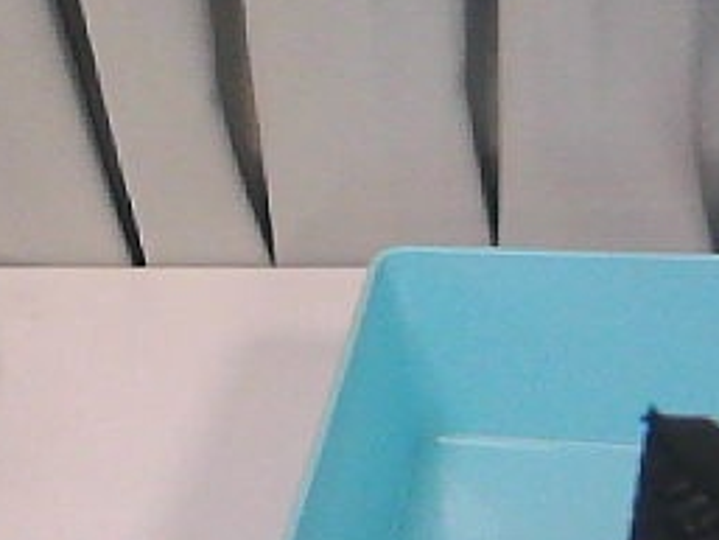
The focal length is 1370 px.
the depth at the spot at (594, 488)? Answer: Around 61.2 centimetres
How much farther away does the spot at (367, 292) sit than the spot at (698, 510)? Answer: Around 46.9 centimetres
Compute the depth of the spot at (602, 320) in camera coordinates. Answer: Around 59.9 centimetres
